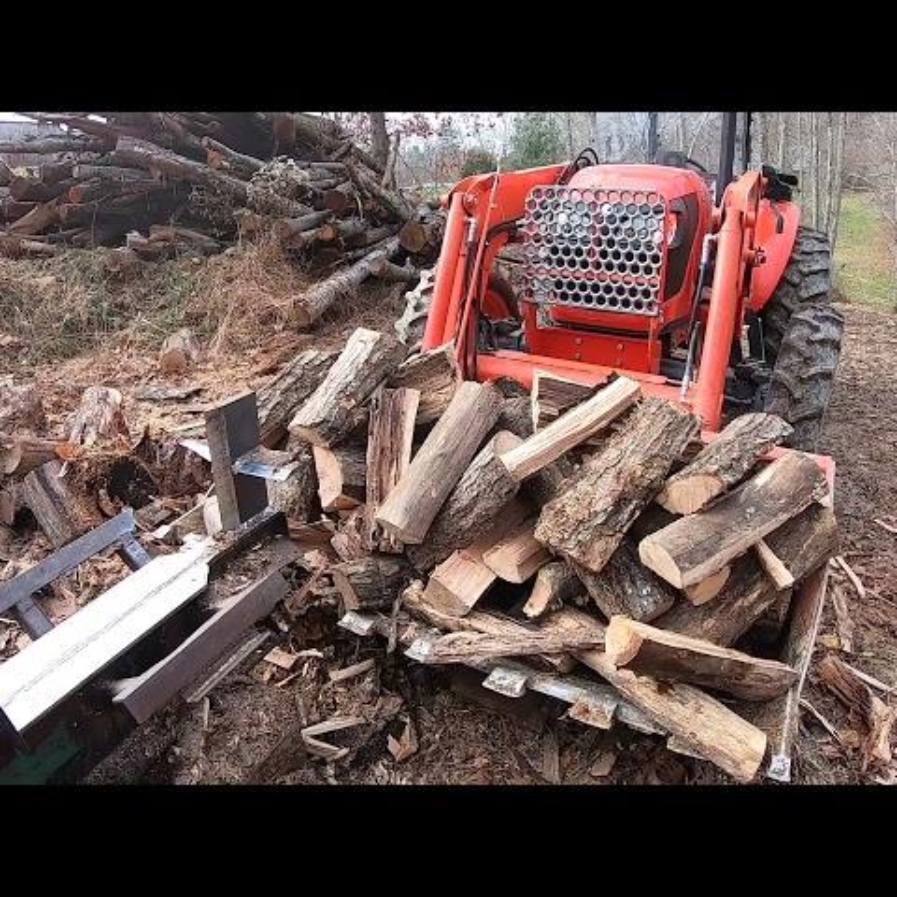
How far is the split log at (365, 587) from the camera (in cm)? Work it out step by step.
Edge pixels: (330, 573), (410, 573)
True size ≈ 32.6 cm
Size in pixels = 410 - 330 = 80 px
Focal length ≈ 850 px
Depth = focal length * true size / size in pixels = 850 * 32.6 / 80 = 346.4 cm
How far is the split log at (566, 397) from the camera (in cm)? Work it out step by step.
Edge pixels: (531, 383), (601, 383)
True size ≈ 29.0 cm
Size in pixels = 601 - 531 = 70 px
Depth = focal length * true size / size in pixels = 850 * 29.0 / 70 = 352.1 cm
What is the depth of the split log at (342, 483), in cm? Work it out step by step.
Edge pixels: (338, 447), (338, 511)
True size ≈ 27.2 cm
Size in pixels = 511 - 447 = 64 px
Depth = focal length * true size / size in pixels = 850 * 27.2 / 64 = 361.2 cm
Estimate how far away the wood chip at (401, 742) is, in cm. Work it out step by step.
Edge pixels: (389, 753), (417, 730)
True size ≈ 14.4 cm
Size in pixels = sqrt((417 - 389)^2 + (753 - 730)^2) = 36 px
Depth = focal length * true size / size in pixels = 850 * 14.4 / 36 = 340.0 cm
